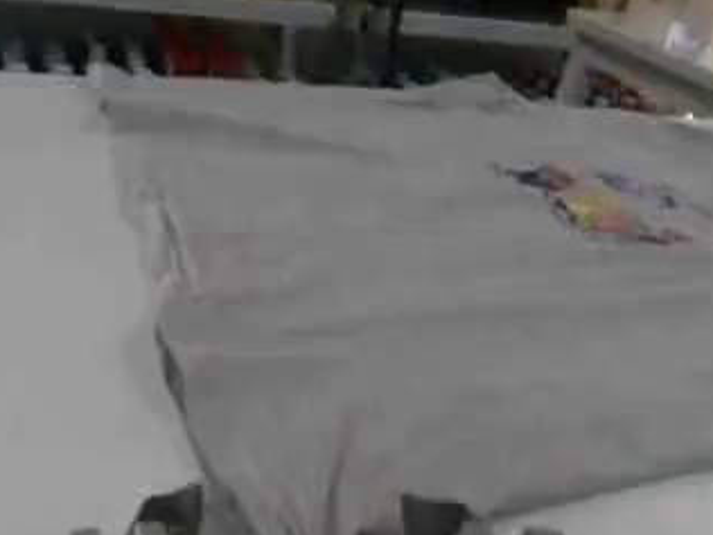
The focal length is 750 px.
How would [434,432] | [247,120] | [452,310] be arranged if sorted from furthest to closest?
[247,120], [452,310], [434,432]

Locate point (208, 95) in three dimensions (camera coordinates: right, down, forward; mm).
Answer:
(-117, -134, 586)

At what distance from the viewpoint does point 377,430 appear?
274 millimetres

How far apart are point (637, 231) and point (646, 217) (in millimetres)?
29

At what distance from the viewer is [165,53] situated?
54.09 inches

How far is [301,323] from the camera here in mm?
330

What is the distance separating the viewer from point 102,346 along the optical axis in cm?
28.6

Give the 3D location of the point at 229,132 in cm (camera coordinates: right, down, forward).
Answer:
(-9.0, -9.4, 52.4)

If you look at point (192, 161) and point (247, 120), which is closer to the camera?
point (192, 161)

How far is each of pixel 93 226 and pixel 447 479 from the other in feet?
0.723

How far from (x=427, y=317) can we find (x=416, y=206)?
0.130 metres

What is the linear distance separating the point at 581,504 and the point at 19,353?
0.706 ft

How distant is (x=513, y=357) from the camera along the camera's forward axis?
33.9 centimetres

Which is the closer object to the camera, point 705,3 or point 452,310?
point 452,310

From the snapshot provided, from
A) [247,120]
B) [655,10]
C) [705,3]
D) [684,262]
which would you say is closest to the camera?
[684,262]

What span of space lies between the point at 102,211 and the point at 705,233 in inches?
15.35

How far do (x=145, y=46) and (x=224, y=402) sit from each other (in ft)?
4.279

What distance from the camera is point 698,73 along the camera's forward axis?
1.154 m

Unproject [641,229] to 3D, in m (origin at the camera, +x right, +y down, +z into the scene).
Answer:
(0.183, -0.023, 0.514)

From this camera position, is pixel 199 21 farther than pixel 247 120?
Yes

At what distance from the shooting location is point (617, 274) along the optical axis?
0.442 meters

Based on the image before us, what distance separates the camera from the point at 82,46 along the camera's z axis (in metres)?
1.384

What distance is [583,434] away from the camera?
11.75 inches
